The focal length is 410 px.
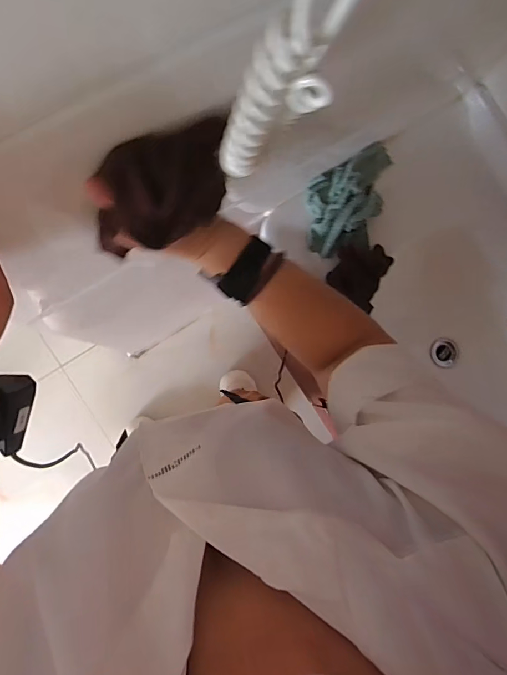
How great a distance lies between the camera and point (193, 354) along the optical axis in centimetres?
146.8

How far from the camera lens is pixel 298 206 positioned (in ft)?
2.21

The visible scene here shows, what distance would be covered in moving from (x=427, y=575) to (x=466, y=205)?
769mm

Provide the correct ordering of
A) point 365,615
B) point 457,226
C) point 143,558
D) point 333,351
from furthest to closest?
1. point 457,226
2. point 333,351
3. point 143,558
4. point 365,615

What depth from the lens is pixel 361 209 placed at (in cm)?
66.3

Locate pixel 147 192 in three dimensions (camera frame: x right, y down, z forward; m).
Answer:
(-0.077, -0.106, 0.297)

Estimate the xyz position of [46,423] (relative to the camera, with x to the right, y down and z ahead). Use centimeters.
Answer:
(-68.5, 28.6, 135.8)

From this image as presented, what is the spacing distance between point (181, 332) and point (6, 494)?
29.07 inches

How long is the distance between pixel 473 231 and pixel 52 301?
3.858 feet

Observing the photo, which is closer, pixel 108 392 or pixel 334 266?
pixel 334 266

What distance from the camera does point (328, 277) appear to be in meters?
0.69

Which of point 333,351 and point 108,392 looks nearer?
point 333,351

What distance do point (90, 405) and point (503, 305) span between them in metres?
1.24

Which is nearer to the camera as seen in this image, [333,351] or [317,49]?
[317,49]

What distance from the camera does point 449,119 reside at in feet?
2.45

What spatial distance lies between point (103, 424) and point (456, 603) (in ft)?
4.55

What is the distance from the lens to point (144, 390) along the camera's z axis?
4.733ft

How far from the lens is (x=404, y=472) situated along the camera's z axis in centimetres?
26.1

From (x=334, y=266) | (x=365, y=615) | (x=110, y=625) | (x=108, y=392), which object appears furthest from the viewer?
(x=108, y=392)

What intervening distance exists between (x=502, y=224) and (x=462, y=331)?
21.8cm

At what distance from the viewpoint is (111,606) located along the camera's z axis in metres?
0.22

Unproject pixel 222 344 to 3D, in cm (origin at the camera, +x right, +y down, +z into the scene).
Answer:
(-11.2, 2.5, 148.7)

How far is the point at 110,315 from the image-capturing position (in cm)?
136.5
